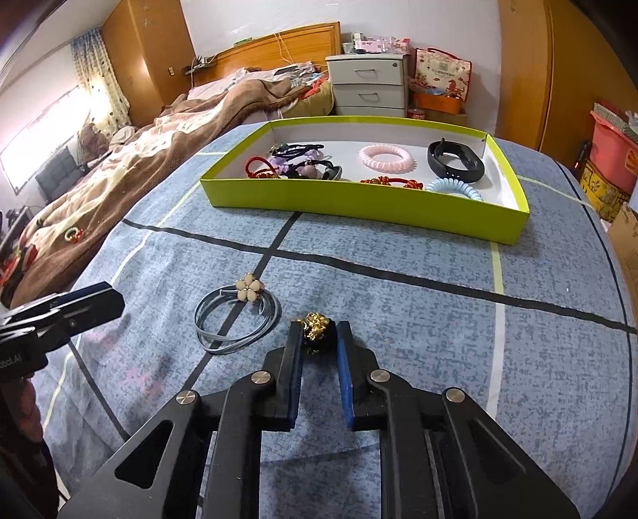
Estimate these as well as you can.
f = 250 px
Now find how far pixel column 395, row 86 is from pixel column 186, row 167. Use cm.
About 112.4 cm
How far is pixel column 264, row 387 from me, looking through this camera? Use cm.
About 7.2 cm
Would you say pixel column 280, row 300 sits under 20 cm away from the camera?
Yep
